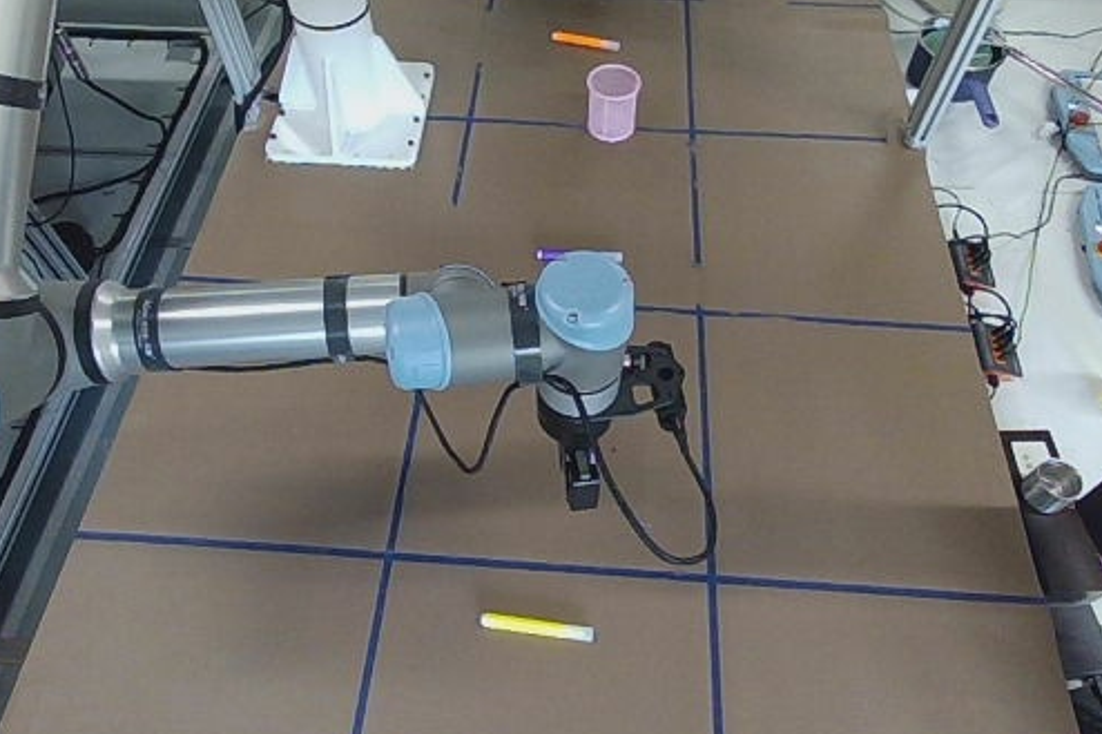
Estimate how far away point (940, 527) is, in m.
1.047
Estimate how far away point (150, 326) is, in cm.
72.1
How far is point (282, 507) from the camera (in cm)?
106.1
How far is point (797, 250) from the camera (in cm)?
131.2
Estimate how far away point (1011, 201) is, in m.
1.508
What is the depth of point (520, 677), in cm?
94.4
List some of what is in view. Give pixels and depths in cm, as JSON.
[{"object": "orange highlighter pen", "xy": [561, 36], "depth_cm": 161.2}, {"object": "yellow highlighter pen", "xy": [503, 623], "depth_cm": 97.0}, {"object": "steel cup", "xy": [1054, 485], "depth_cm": 110.0}, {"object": "orange black power strip", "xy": [996, 337], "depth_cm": 129.2}, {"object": "pink mesh pen holder", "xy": [612, 103], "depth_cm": 138.3}, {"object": "blue pot with lid", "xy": [989, 54], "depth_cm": 163.6}]
